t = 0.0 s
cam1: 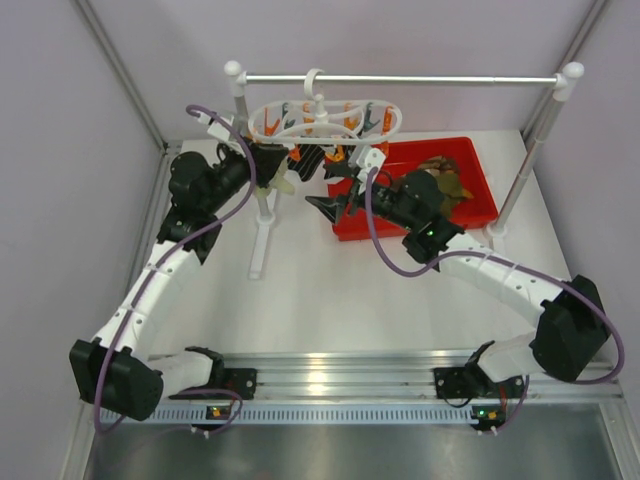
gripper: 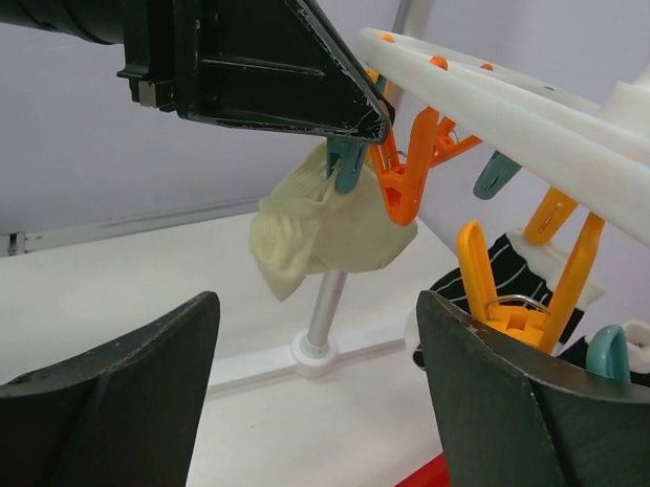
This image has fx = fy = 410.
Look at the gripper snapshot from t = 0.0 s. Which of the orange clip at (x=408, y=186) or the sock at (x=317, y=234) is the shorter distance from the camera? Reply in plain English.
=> The orange clip is in front.
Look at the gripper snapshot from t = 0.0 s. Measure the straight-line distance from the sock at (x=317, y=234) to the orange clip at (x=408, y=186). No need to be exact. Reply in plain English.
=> ~68 mm
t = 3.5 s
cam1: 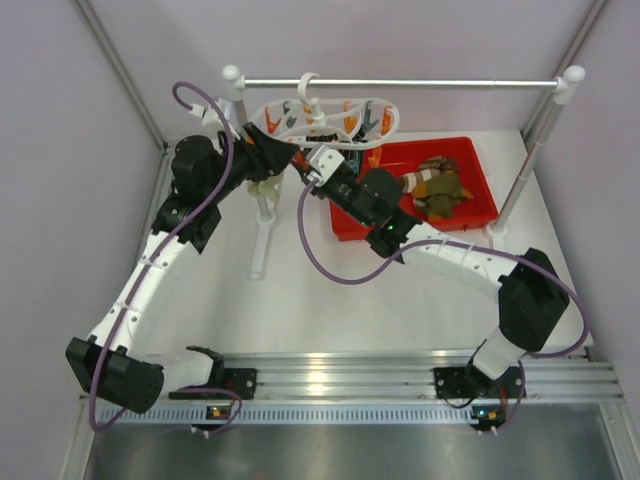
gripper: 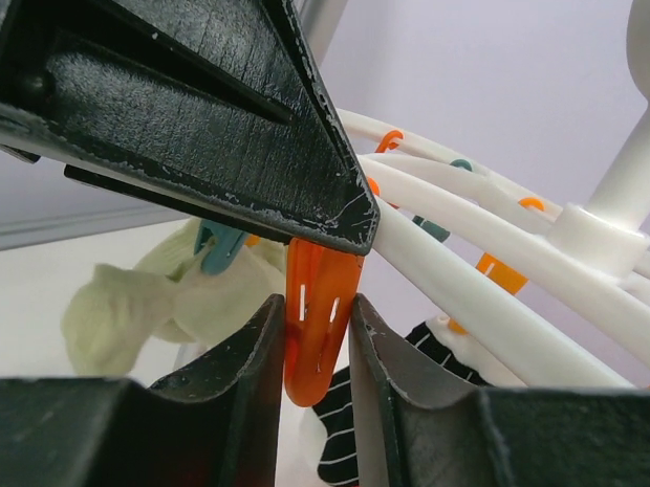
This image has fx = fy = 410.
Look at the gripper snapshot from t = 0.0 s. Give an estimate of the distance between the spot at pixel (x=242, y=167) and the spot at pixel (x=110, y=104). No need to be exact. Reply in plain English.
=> About 244 mm.
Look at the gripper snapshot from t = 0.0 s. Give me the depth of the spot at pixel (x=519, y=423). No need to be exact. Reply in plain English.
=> Maybe 72 mm.
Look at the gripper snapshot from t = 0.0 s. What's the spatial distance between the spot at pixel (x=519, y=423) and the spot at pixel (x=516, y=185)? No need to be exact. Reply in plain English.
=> Around 594 mm.
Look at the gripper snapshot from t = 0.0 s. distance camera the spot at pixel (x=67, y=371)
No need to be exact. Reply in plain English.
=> Roughly 78 mm.
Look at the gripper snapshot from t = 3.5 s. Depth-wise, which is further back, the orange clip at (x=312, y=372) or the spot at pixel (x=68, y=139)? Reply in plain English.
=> The orange clip at (x=312, y=372), it's more distant.
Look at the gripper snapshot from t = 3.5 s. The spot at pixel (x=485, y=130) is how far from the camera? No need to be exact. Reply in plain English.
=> 492 mm.
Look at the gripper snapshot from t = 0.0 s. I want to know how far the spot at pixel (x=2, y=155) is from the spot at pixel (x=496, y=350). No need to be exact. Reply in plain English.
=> ~717 mm
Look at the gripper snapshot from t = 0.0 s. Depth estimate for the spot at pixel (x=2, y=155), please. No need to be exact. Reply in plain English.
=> Its depth is about 584 mm.
